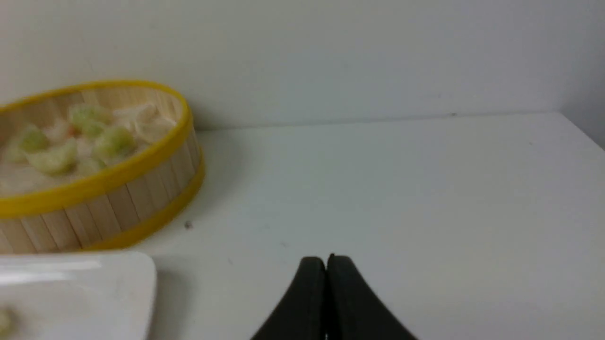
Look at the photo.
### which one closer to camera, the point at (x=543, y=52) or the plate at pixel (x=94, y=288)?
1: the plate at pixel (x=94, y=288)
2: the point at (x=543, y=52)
1

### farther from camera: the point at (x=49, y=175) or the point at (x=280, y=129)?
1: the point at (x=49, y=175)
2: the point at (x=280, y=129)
2

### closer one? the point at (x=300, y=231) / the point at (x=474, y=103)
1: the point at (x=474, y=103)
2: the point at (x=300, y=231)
2

